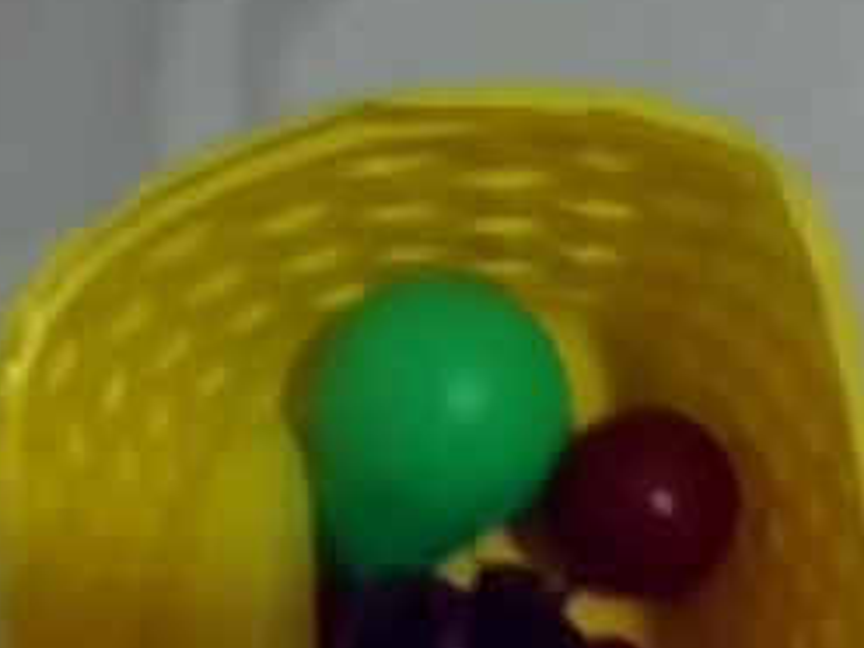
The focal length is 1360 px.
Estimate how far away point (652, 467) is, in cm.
33.5
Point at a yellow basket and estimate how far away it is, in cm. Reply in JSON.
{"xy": [578, 194], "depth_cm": 33.2}
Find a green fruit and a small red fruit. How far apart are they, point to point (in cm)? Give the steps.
Green fruit: at (438, 380), depth ~ 33.4 cm
Small red fruit: at (645, 485), depth ~ 33.4 cm
Difference across the image ~ 5.9 cm
Depth difference = 33.4 - 33.4 = 0.0 cm
Total distance = sqrt(difference across the image**2 + depth difference**2) = sqrt(5.9**2 + 0.0**2) = 5.9 cm
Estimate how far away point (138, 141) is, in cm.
44.9
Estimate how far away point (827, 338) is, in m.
0.280
